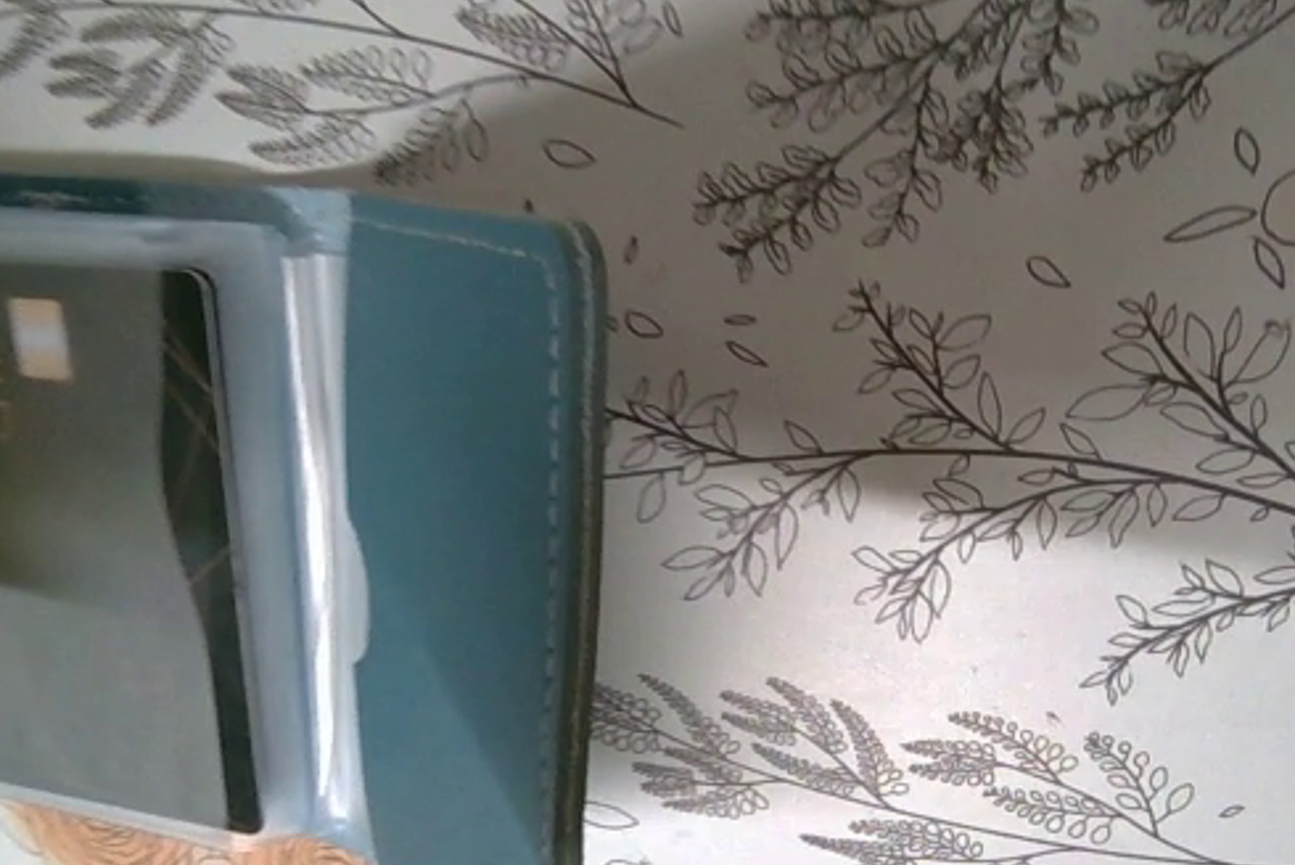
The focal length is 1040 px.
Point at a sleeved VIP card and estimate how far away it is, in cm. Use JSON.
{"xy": [62, 382], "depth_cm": 14.5}
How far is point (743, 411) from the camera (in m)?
0.14
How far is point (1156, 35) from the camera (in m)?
0.11
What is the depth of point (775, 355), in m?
0.13
